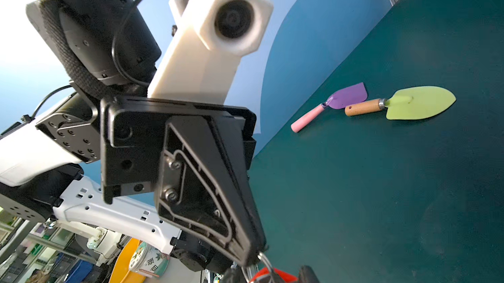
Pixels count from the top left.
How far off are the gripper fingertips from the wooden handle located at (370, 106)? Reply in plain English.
43.3 centimeters.
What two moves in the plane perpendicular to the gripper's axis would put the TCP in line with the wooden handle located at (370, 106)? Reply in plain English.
You'd move 21.3 centimeters to the right and 4.5 centimeters down.
